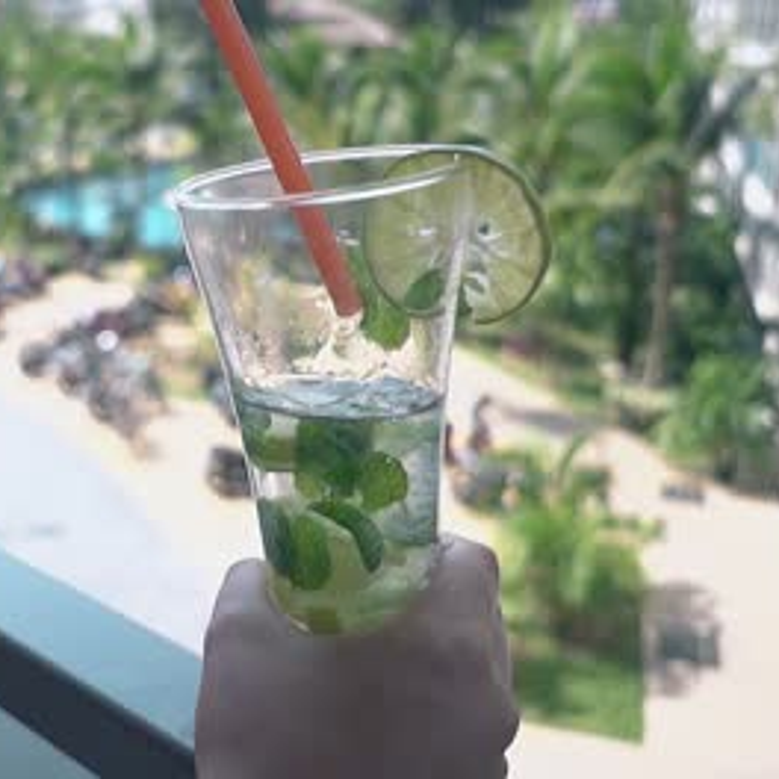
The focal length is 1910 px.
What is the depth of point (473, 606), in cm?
54.7
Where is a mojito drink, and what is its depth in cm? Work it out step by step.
Position in the image: (358, 364)
Edges: (317, 629), (382, 151)
Apparent size = √((382 − 317)² + (629 − 151)²) = 482 px
Physical size ≈ 13.7 cm
Distance from the camera = focal length × physical size ÷ apparent size = 1910 × 13.7 ÷ 482 = 54.3 cm
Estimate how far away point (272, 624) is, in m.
0.551
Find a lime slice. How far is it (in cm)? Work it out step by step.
Position in the image: (485, 228)
Edges: (364, 231), (550, 240)
Apparent size = √((550 − 364)² + (240 − 231)²) = 186 px
Physical size ≈ 5.3 cm
Distance from the camera = focal length × physical size ÷ apparent size = 1910 × 5.3 ÷ 186 = 54.4 cm
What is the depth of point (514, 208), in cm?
54.7
